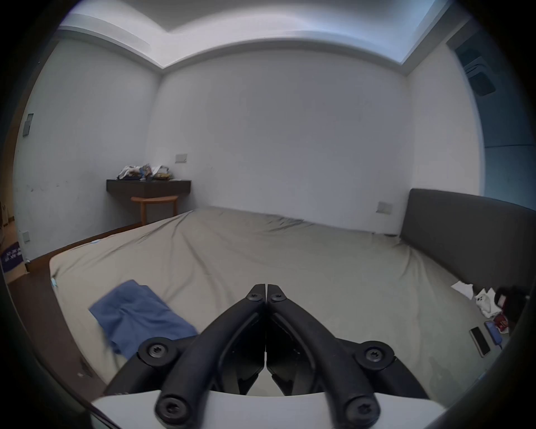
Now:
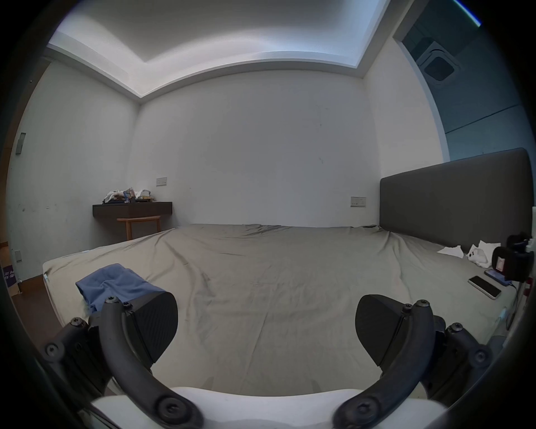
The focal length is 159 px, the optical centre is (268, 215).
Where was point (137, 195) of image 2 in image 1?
[154, 172]
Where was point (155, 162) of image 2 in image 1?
[175, 137]
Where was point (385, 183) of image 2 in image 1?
[414, 194]
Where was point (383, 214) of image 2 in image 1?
[406, 225]
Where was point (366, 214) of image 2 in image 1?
[390, 221]
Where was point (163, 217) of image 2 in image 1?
[180, 197]
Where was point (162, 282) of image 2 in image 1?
[183, 301]
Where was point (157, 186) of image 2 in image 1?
[175, 163]
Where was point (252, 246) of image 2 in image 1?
[275, 250]
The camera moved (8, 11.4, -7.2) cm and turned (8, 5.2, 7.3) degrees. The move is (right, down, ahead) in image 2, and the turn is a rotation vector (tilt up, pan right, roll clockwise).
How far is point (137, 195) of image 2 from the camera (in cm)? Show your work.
Same point in image 1: (154, 172)
Lens distortion: too large to triangulate
Depth ~ 135.5 cm
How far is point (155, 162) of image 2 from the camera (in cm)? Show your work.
Same point in image 1: (175, 137)
Lens distortion: too large to triangulate
Depth ~ 161.1 cm
